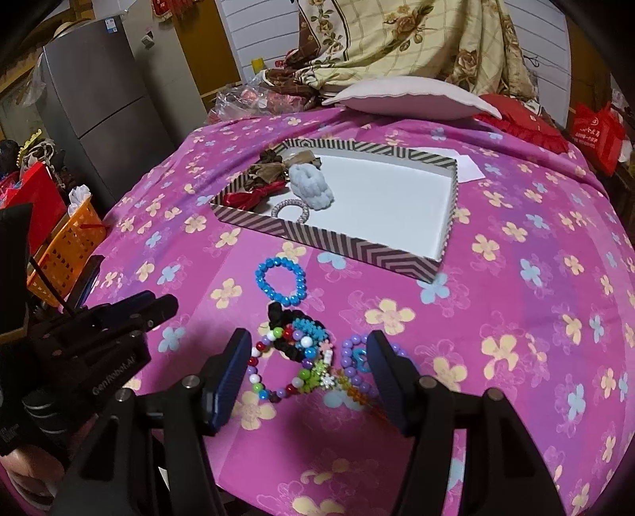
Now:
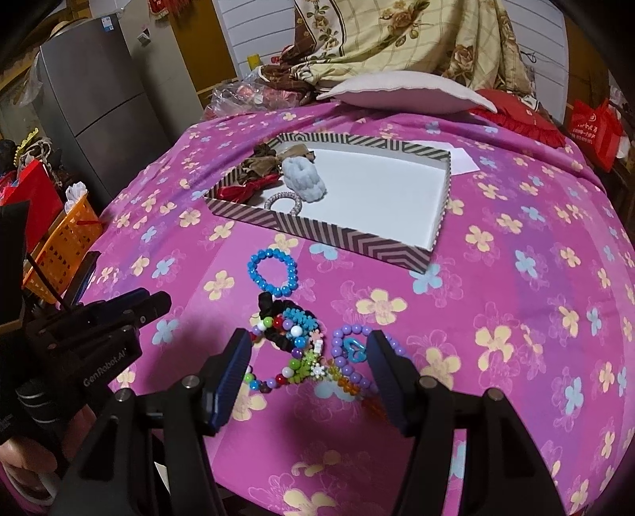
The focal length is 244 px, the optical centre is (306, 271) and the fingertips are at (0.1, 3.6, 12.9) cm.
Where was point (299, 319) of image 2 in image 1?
[309, 330]
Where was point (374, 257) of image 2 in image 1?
[382, 267]
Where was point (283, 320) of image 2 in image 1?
[293, 330]
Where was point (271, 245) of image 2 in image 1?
[279, 254]
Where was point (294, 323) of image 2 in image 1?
[304, 333]
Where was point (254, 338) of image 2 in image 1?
[263, 347]
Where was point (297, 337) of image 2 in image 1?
[308, 347]
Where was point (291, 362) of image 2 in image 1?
[301, 372]
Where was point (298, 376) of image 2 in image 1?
[308, 386]
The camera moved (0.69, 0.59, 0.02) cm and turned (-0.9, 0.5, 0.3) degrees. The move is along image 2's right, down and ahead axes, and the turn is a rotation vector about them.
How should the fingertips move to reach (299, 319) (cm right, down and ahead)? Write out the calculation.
Same point in image 1: (309, 330)
Lens distortion: small
With the camera's turn undone = (309, 330) rotated by (0.9, -0.5, -0.3) degrees = (307, 326)
Shift in x = 307 - 299 = 8 px, too small to triangulate
Depth by eye ~ 20.4 cm
Right of the camera = (x - centre x) * depth / focal length = (299 - 306) * 20.4 / 244 = -0.6 cm
Down from the camera = (y - centre y) * depth / focal length = (319 - 271) * 20.4 / 244 = 4.0 cm
Offset = (right, down, depth) - fingertips = (-0.6, 4.0, 20.4) - (0.1, 3.6, 12.9) = (-0.7, 0.4, 7.5) cm
If I closed now, would that point be between the fingertips? no
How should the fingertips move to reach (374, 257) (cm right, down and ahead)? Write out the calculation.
Same point in image 1: (382, 267)
Lens distortion: small
With the camera's turn undone = (382, 267) rotated by (0.9, -0.5, -0.3) degrees = (380, 263)
Shift in x = 380 - 374 = 6 px, too small to triangulate
Depth by eye ~ 25.4 cm
Right of the camera ~ 7.3 cm
Down from the camera ~ -1.5 cm
Offset = (right, down, depth) - fingertips = (7.3, -1.5, 25.4) - (0.1, 3.6, 12.9) = (7.2, -5.1, 12.5) cm
If I closed now, would that point be between the fingertips? no
